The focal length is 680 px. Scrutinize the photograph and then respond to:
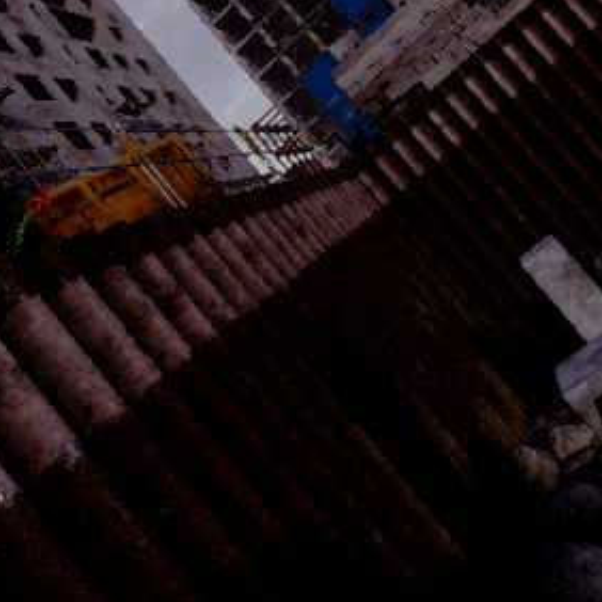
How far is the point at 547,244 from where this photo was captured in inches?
378

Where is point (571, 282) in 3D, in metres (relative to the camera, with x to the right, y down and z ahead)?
(3.85, -0.30, 9.60)

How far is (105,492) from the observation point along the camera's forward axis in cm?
379

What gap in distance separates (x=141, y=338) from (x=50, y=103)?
4151 cm

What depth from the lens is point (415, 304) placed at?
11712mm

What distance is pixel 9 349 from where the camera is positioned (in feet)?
13.4

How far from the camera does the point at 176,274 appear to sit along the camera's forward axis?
237 inches

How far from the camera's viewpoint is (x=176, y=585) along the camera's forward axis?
378 centimetres

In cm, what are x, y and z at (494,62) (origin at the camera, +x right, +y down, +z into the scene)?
(402, -495, 1343)

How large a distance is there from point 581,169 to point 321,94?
201 feet

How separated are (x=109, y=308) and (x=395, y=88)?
13.7m

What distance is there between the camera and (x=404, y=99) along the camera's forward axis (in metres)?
16.5

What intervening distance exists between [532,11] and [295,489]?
1161 cm

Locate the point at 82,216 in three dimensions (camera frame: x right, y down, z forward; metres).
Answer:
(-2.88, -1.17, 9.11)

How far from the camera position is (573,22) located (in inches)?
507

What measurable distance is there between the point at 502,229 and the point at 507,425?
15.8 feet

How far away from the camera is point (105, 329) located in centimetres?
467
